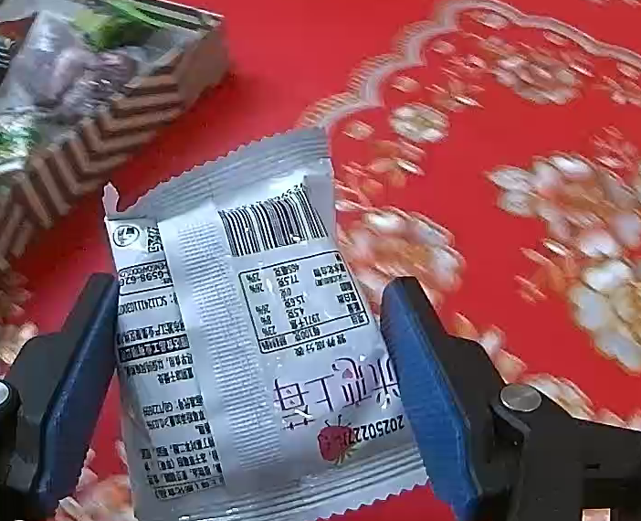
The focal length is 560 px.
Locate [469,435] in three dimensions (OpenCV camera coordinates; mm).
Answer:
(21, 25, 75)

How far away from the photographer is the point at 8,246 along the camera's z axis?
22.5 cm

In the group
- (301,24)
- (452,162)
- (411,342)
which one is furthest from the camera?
(301,24)

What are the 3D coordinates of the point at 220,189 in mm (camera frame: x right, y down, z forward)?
(-21, -15, 119)

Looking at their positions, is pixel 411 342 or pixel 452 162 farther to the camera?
pixel 452 162

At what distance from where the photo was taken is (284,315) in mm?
110

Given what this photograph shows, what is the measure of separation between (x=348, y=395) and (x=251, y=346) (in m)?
0.021

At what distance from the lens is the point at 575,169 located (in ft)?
0.816

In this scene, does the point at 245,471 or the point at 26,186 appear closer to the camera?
the point at 245,471

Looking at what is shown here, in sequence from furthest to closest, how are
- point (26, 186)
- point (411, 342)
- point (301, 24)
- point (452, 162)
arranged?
point (301, 24) > point (452, 162) > point (26, 186) > point (411, 342)

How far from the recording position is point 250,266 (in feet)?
0.368

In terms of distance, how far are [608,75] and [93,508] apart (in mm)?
332

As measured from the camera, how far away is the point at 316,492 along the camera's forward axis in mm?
106

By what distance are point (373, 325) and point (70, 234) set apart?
0.182 metres

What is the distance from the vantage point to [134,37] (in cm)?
29.6

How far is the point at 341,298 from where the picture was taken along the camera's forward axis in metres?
0.113

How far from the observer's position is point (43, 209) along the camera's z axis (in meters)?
0.233

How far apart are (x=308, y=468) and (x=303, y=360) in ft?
0.071

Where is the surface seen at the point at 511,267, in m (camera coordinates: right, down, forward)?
(0.078, 0.005, 0.221)

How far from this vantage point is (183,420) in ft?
0.337

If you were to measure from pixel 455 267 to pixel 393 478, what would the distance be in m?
0.128

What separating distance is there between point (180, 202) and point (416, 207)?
146 mm

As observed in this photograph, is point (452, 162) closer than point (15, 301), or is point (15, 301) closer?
point (15, 301)
